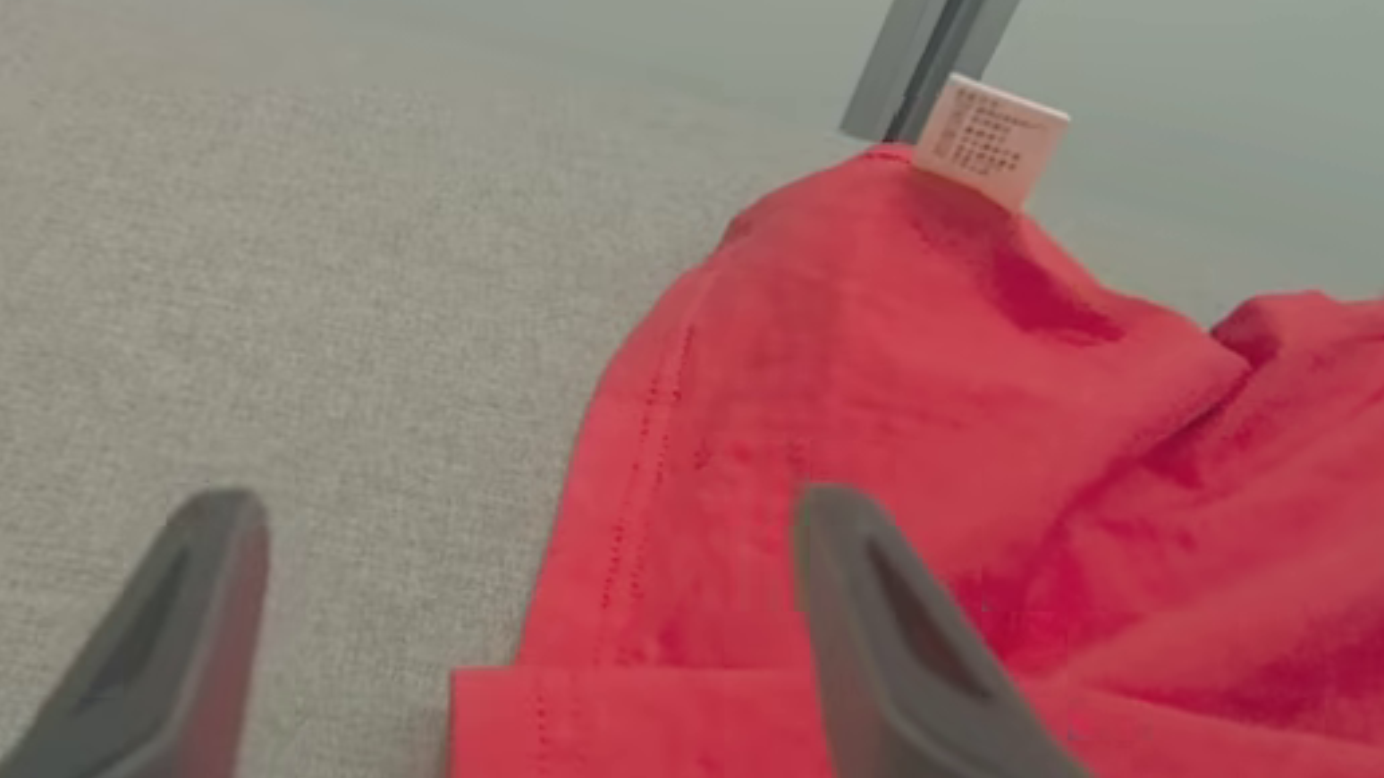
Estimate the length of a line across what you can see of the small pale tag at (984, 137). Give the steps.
True span: about 2.8 cm
Edges: (928, 111), (1047, 167)
Span in the image = sqrt((1047 - 928)^2 + (167 - 111)^2) = 132 px
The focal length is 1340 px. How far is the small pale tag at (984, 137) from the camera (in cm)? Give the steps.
Distance from the camera = focal length * true span / span in the image = 1340 * 2.8 / 132 = 28.4 cm
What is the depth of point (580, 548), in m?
0.237
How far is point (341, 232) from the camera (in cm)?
30.6
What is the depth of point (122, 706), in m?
0.082
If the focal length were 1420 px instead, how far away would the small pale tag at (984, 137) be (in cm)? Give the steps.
Distance from the camera = focal length * true span / span in the image = 1420 * 2.8 / 132 = 30.1 cm
